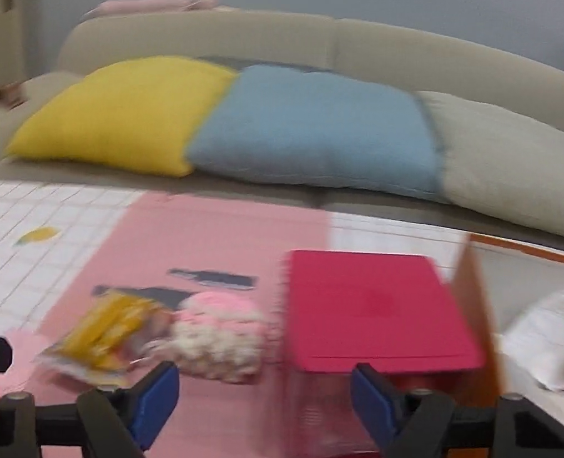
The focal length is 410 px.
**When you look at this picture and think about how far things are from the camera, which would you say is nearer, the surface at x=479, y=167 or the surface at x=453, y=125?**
the surface at x=479, y=167

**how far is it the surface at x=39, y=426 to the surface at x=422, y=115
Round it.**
82 centimetres

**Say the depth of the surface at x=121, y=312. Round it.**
35 centimetres

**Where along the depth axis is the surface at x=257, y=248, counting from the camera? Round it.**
52 centimetres

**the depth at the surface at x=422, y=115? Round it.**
77 centimetres

